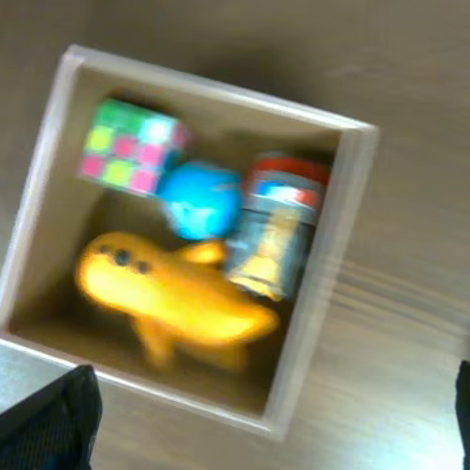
Input: Shifting the gripper to the camera's right: is that moving closer to the blue ball?
Output: no
Input: Someone who gets it right says the yellow toy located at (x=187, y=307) is on which side of the gripper in the camera view, right or left?
Output: left
Input: Seen from the camera, to align the gripper with the yellow toy, should I move the gripper left or right?
Output: left
